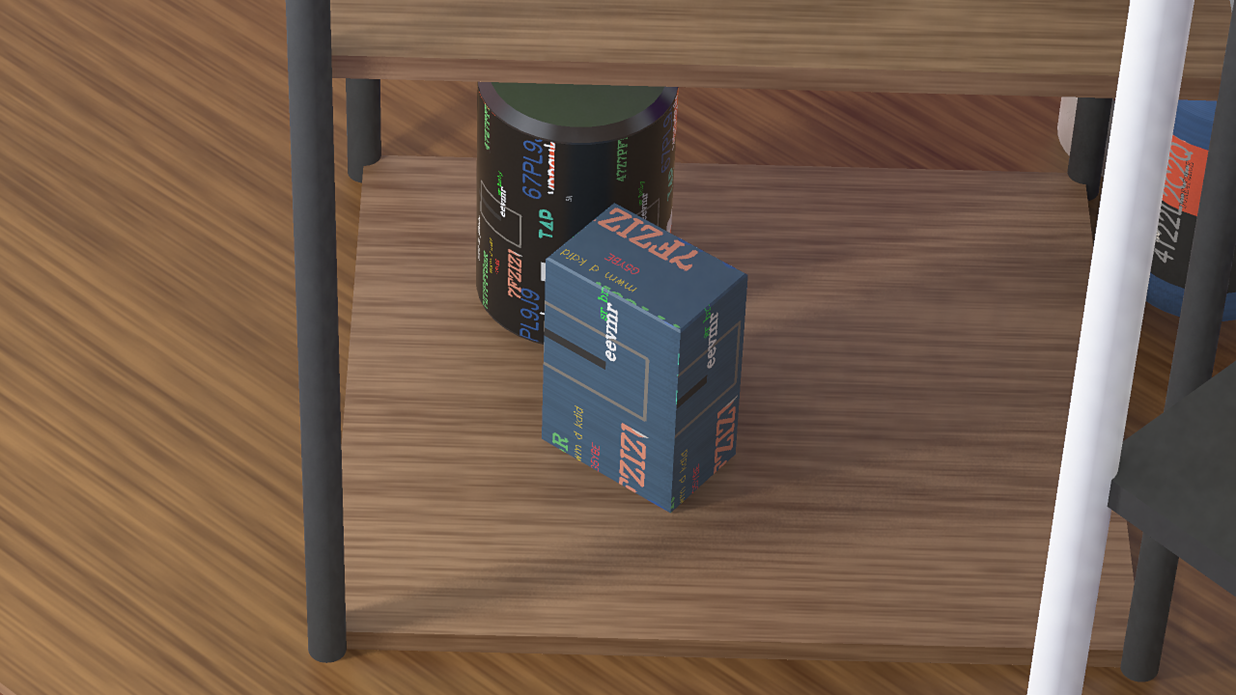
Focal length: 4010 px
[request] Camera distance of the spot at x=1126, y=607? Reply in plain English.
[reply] Roughly 143 cm.
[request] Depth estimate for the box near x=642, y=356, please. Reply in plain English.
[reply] It's about 142 cm away.
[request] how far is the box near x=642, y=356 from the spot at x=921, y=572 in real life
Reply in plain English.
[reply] 13 cm
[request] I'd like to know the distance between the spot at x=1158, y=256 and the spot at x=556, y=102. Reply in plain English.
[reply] Roughly 25 cm.
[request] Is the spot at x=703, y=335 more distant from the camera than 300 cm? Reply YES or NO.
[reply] NO.
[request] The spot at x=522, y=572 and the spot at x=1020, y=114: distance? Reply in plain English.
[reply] Roughly 34 cm.
